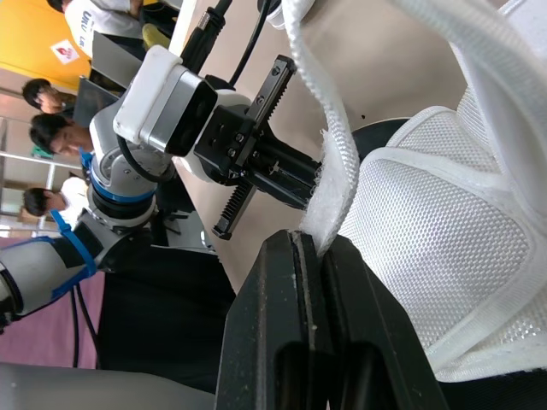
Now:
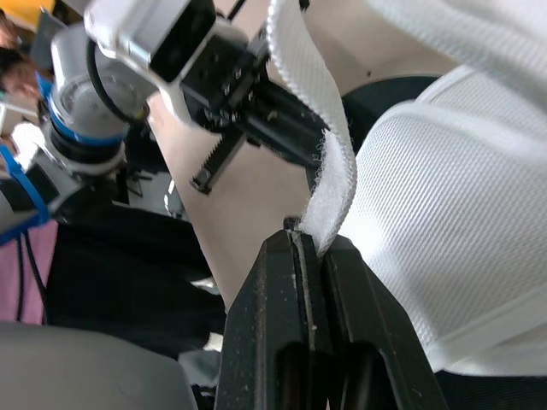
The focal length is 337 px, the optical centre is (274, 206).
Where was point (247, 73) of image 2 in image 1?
[249, 135]
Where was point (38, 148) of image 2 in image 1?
[83, 208]
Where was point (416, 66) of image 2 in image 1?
[400, 110]
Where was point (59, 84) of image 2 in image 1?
[98, 157]
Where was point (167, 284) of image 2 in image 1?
[206, 320]
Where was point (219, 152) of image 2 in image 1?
[234, 201]
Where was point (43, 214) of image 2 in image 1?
[91, 267]
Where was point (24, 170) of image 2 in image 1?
[72, 229]
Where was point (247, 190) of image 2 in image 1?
[267, 229]
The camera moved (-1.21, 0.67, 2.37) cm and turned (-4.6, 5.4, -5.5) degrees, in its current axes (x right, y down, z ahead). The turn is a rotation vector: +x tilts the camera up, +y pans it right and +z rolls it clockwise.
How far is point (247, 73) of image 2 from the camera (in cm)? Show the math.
In image 1: (249, 135)
Lens distortion: small
Without the rotation = (249, 135) rotated by (4.6, -5.4, 5.5) degrees = (224, 102)
Disparity in y = 102 - 73 = 29 px
Pixels from centre = 102 - 206 = -104 px
Depth = (focal length * move down - pixels from centre * move ahead) / disparity = (337 * 0.67 - (-104) * 2.37) / 29 = (225.79 - (-246.48)) / 29 = 472.27 / 29 = 16.3 cm
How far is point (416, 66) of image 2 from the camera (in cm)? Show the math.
In image 1: (400, 110)
Lens distortion: small
Without the rotation = (400, 110) rotated by (4.6, -5.4, 5.5) degrees = (377, 95)
Disparity in x = 377 - 416 = -39 px
Pixels from centre = 377 - 274 = 103 px
Depth = (focal length * move right - pixels from centre * move ahead) / disparity = (337 * (-1.21) - 103 * 2.37) / (-39) = (-407.77 - 244.11) / (-39) = -651.88 / (-39) = 16.7 cm
